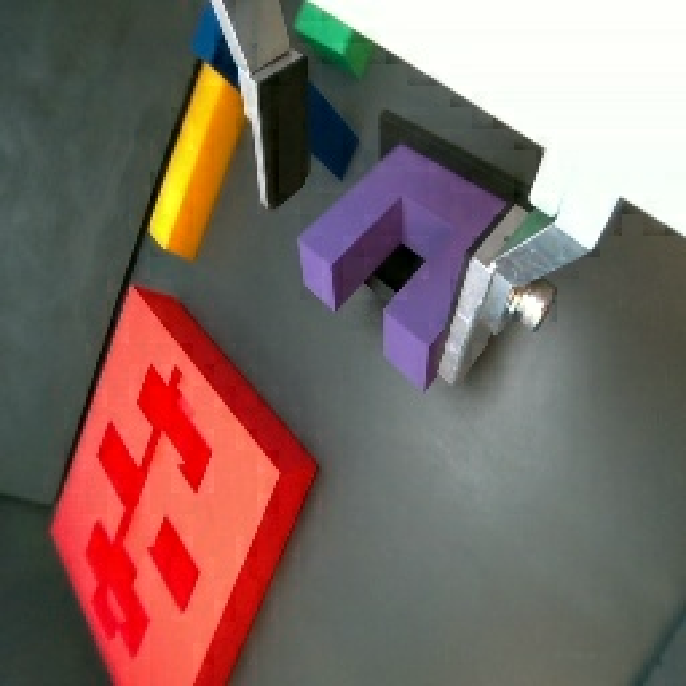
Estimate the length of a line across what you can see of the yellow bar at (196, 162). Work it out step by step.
Physical span ≈ 5.1 cm
Opposite edges: (172, 154), (223, 171)
Span in pixels = sqrt((223 - 172)^2 + (171 - 154)^2) = 54 px
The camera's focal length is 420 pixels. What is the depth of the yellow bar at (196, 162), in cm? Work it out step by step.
Depth = focal length * physical span / span in pixels = 420 * 5.1 / 54 = 39.7 cm
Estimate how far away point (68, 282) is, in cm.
49.3
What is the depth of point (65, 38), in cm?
43.7
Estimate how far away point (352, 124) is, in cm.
35.9
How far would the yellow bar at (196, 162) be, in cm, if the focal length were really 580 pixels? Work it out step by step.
Depth = focal length * physical span / span in pixels = 580 * 5.1 / 54 = 54.8 cm
